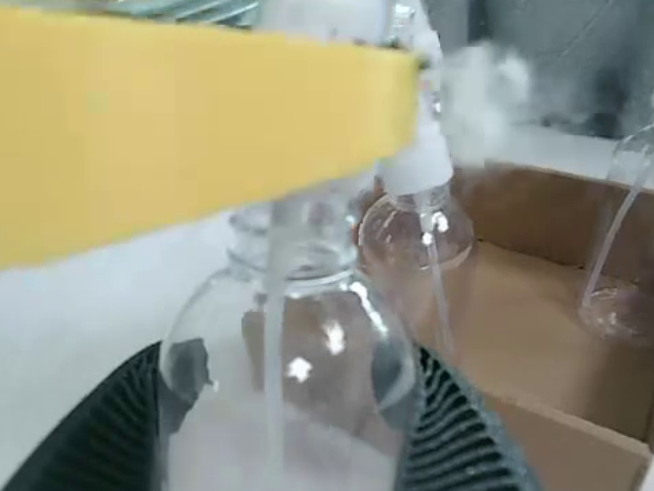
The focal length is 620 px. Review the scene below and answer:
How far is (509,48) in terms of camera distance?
0.533 metres

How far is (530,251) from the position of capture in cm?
42.3

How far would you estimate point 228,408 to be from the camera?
0.314 ft

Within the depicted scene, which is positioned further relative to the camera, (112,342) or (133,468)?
(112,342)

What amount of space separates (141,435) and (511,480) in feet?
0.174

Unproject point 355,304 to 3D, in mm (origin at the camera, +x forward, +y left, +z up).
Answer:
(98, -4, -9)

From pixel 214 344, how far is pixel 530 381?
275mm

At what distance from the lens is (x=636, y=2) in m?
0.459

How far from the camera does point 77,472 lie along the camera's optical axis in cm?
8.2

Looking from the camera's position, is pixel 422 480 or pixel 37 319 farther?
pixel 37 319

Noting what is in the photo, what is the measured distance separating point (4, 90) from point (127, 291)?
1.217 ft

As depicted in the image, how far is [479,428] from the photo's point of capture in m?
0.094

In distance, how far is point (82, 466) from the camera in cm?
8.3

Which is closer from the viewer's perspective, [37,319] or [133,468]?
[133,468]

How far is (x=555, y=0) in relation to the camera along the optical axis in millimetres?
484

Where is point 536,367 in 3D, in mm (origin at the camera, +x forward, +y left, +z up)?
(342, -113, -66)

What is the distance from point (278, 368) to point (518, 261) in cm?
35.2
